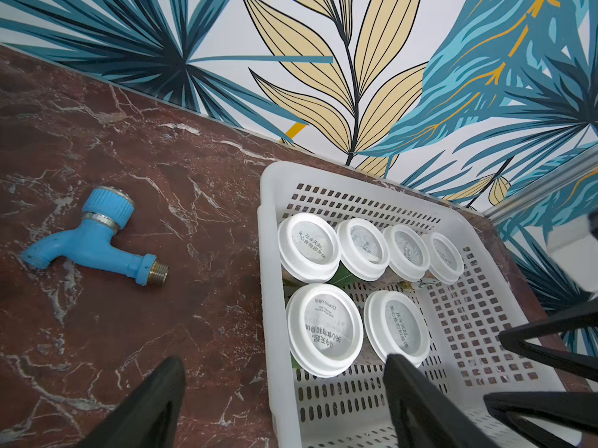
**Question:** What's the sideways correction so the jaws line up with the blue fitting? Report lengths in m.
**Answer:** 0.168 m to the left

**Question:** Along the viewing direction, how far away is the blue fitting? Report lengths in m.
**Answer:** about 0.222 m

